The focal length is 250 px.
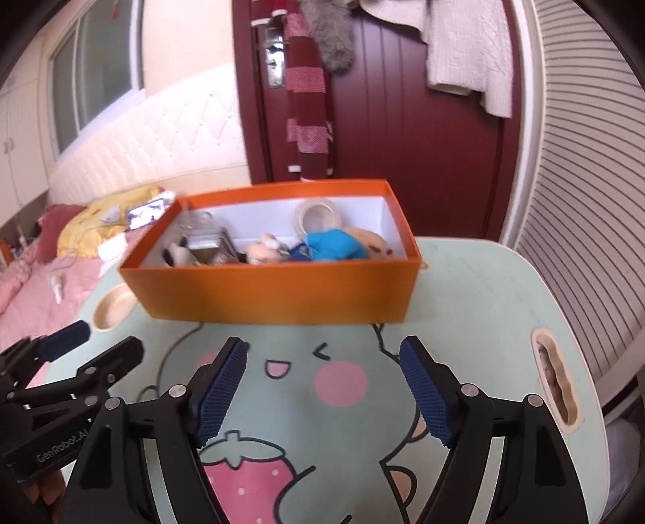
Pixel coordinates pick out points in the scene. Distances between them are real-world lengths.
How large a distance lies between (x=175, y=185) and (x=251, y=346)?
2.792 ft

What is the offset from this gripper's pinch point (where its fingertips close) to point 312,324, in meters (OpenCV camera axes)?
(-0.009, 0.003, 0.065)

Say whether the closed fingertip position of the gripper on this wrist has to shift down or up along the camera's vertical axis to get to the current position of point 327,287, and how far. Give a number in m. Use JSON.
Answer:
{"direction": "up", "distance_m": 0.028}

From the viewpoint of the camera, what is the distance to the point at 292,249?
22.9 centimetres

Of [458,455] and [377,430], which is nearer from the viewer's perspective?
[458,455]

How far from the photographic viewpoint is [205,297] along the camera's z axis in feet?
0.573

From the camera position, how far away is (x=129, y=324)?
199 mm

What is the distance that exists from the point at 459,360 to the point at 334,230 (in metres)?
0.138

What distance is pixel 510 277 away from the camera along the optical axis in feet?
0.711

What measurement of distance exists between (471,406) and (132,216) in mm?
944

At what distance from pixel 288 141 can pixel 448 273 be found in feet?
1.828

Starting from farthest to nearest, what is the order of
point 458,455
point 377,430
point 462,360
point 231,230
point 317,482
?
point 231,230, point 462,360, point 377,430, point 317,482, point 458,455

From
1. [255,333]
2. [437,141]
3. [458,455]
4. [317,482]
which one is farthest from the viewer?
[437,141]

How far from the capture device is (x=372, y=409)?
141 millimetres

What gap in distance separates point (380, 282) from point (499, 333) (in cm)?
12.4

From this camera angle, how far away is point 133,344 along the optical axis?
118 mm

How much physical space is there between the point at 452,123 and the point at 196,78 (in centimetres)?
76.1

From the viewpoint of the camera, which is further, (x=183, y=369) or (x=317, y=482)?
(x=183, y=369)

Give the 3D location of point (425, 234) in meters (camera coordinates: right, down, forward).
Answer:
(0.321, -0.124, 0.723)

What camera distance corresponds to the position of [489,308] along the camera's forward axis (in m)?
0.191

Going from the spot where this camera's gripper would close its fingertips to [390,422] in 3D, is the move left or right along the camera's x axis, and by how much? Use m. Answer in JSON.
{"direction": "right", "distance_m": 0.042}

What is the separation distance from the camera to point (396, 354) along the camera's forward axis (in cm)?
17.0

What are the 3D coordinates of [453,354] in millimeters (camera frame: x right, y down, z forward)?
(100, 61, 164)

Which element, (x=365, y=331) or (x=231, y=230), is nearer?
(x=365, y=331)

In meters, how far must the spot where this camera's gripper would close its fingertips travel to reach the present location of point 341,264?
0.047

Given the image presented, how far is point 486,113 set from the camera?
1.483 ft

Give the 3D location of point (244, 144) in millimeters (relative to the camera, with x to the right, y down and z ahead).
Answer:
(-226, -382, 633)
